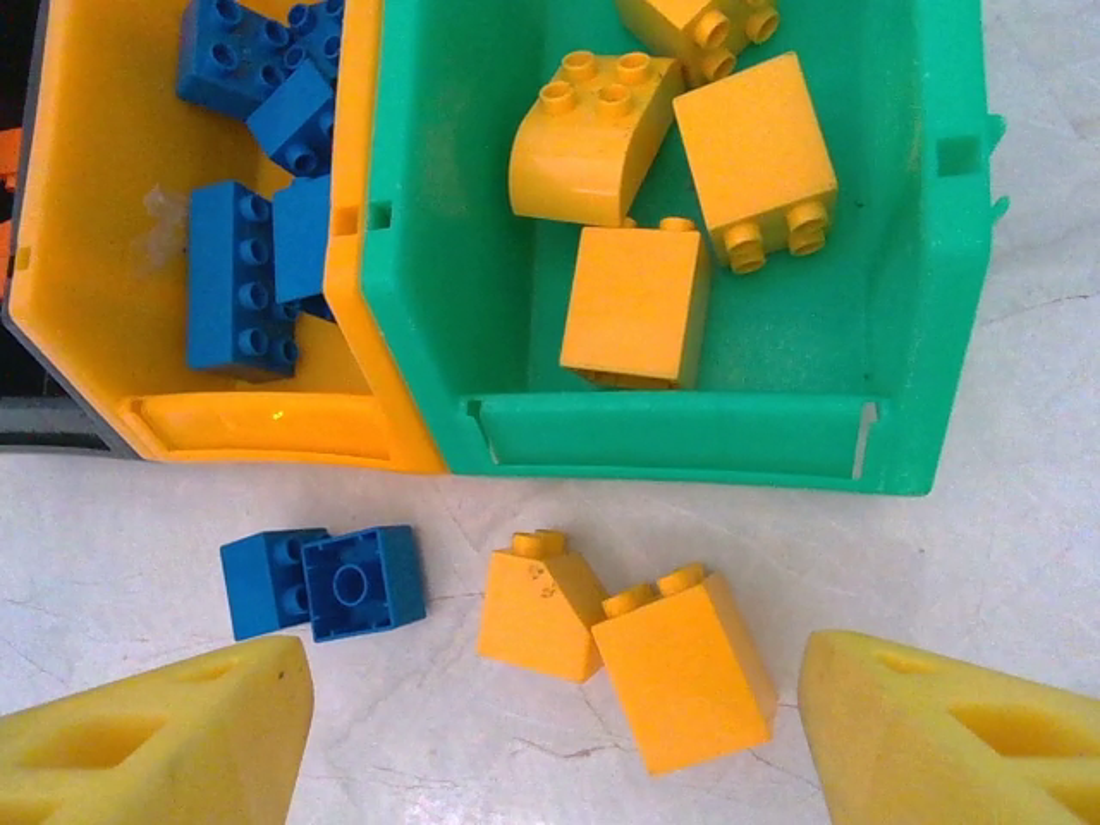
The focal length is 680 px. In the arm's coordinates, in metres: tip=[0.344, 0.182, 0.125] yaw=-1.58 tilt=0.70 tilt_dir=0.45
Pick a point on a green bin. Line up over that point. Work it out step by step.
Green bin: at (688, 437)
Where the gripper would land: (665, 603)
Error right in the picture ≈ 0.009 m
Error up in the picture ≈ 0.039 m
Picture right, in the arm's axes = (cos(yaw), sin(yaw)) = (cos(-1.58), sin(-1.58)) = (-0.009, -1.000)
Picture up, in the arm's axes = (-sin(yaw), cos(yaw)) = (1.000, -0.009)
Move = error right · picture right + error up · picture up = 0.009 · (-0.009, -1.000) + 0.039 · (1.000, -0.009) = (0.039, -0.009) m
New position = tip + move = (0.344, 0.182) + (0.039, -0.009) = (0.383, 0.173) m
Length of the move = √(0.039² + (-0.009)²) = 0.040 m
Lined up already (within 0.02 m)? 0.040 ≥ 0.02, so no
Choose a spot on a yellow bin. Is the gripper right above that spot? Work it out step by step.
Yellow bin: at (260, 430)
Where the gripper would land: (665, 603)
Error right in the picture ≈ -0.119 m
Error up in the picture ≈ 0.048 m
Picture right, in the arm's axes = (cos(yaw), sin(yaw)) = (cos(-1.58), sin(-1.58)) = (-0.009, -1.000)
Picture up, in the arm's axes = (-sin(yaw), cos(yaw)) = (1.000, -0.009)
Move = error right · picture right + error up · picture up = -0.119 · (-0.009, -1.000) + 0.048 · (1.000, -0.009) = (0.049, 0.119) m
New position = tip + move = (0.344, 0.182) + (0.049, 0.119) = (0.393, 0.301) m
Length of the move = √(0.049² + 0.119²) = 0.129 m
Lined up (within 0.02 m)? 0.129 ≥ 0.02, so no
